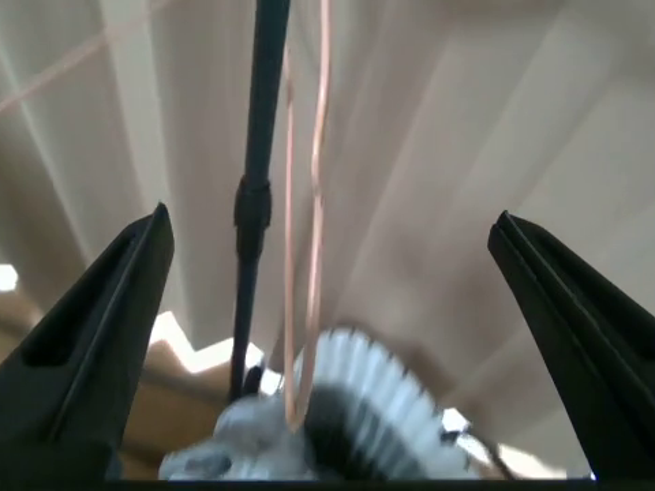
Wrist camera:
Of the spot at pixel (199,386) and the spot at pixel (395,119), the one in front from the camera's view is the spot at pixel (395,119).
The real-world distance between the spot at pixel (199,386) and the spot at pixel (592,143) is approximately 87.5 centimeters.
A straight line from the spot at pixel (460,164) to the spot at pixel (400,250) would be 19.1 centimeters long.
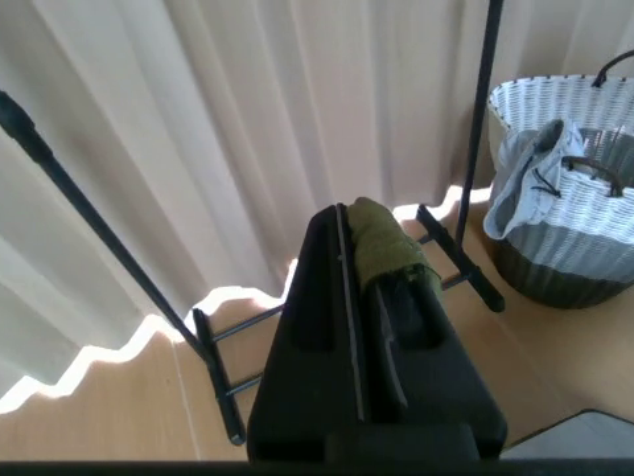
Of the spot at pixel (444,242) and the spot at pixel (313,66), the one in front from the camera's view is the spot at pixel (313,66).
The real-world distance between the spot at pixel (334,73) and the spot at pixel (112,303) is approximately 77.4 centimeters.
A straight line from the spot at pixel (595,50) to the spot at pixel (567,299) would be 65.2 centimeters long.
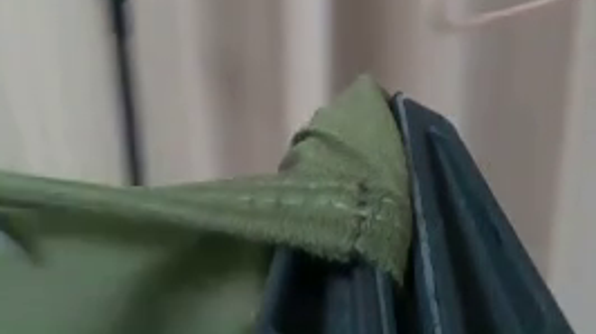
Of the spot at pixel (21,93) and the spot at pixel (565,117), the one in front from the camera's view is the spot at pixel (565,117).
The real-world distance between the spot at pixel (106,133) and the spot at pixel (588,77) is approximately 67.4 centimeters.
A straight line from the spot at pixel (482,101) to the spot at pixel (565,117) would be 8.2 centimeters long.
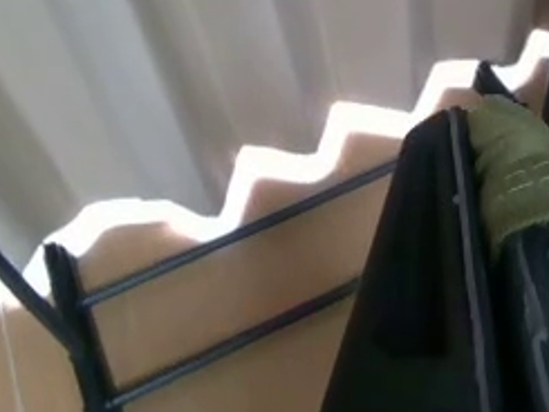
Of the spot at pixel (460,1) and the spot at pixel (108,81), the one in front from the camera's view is the spot at pixel (108,81).
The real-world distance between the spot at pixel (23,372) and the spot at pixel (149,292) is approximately 19.3 centimeters.
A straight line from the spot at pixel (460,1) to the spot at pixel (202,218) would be 50.7 centimeters long.
